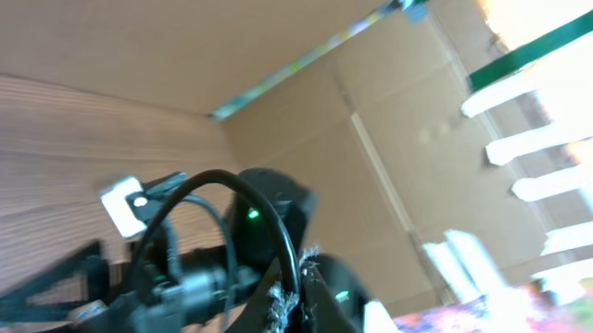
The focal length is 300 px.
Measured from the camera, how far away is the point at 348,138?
0.923 m

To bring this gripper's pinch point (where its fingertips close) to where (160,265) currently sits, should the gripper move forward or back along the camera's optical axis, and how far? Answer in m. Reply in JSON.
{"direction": "forward", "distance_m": 0.115}

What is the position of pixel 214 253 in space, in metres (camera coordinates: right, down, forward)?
(-0.072, 0.075, 0.260)

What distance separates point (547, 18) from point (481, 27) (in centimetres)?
13.9

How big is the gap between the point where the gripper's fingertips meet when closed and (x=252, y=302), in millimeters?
32

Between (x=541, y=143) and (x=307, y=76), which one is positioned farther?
(x=307, y=76)

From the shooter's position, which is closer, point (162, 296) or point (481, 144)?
point (162, 296)

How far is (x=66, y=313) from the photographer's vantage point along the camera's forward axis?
238mm

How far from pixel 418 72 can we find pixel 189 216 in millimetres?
735

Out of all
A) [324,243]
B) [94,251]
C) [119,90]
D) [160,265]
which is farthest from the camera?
[324,243]

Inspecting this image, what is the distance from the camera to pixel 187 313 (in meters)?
0.223

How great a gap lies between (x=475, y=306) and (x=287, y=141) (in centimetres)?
71.6

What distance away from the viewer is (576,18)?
710 mm

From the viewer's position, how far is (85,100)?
65.3cm

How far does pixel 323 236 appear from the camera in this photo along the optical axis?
37.72 inches

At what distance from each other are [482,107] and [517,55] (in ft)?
0.491

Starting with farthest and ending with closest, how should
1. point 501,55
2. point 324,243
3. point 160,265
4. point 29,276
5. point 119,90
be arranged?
point 324,243, point 501,55, point 119,90, point 29,276, point 160,265

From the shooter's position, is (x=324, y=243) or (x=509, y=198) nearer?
(x=509, y=198)

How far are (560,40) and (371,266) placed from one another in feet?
2.489

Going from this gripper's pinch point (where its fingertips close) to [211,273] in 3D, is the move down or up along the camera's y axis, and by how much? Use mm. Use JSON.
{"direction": "down", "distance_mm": 52}

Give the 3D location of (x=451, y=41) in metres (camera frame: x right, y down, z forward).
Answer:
(0.419, -0.343, 0.810)

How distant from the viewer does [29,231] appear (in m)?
0.463

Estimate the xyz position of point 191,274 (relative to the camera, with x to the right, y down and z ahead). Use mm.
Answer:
(-82, 83, 232)

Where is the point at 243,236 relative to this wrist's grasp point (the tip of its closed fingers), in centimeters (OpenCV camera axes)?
(-4.4, 2.3, 15.3)

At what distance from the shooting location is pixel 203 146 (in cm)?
95.0

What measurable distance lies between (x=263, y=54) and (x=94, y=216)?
0.569 meters

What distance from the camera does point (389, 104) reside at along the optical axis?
0.876 m
